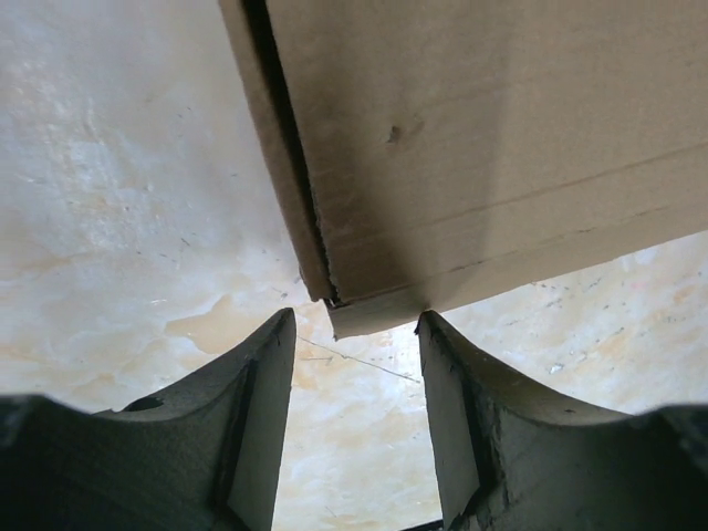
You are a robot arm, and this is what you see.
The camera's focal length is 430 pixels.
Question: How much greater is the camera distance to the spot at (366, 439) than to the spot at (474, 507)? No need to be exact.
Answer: 7 in

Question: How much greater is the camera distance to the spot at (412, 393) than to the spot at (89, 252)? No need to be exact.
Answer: 4 in

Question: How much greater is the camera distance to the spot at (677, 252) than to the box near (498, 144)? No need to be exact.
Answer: 5 in

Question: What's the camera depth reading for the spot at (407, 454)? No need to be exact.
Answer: 11 in

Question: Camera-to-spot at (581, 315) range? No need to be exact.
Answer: 9 in

